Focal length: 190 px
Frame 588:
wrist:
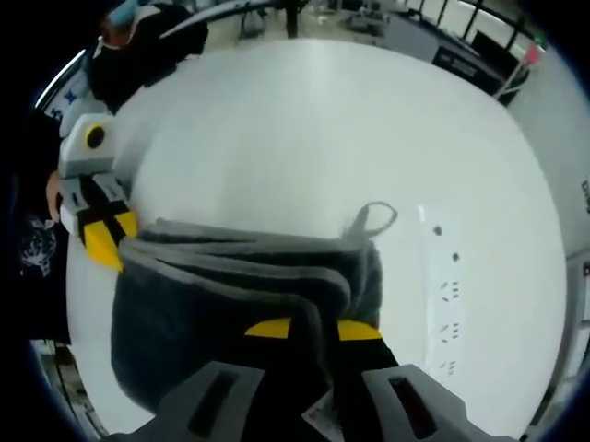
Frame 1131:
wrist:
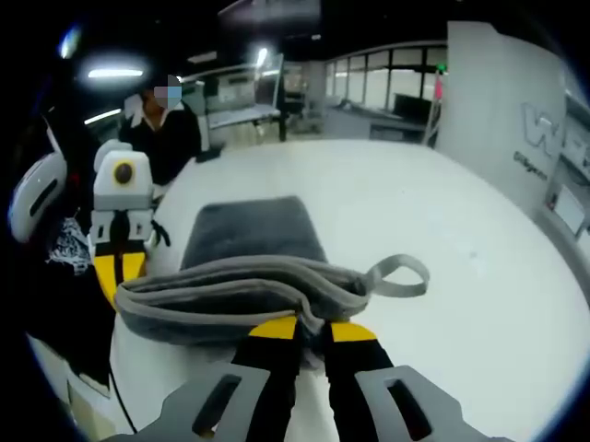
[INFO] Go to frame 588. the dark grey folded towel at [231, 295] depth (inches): 4.9
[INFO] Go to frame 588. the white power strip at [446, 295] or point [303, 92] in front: white power strip at [446, 295]
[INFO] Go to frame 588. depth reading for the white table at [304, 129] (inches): 7.6
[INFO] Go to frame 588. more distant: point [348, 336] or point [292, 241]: point [292, 241]
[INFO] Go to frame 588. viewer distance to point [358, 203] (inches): 6.7
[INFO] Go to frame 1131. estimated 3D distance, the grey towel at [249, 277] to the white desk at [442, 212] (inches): 17.3
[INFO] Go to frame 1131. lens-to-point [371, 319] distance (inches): 7.9
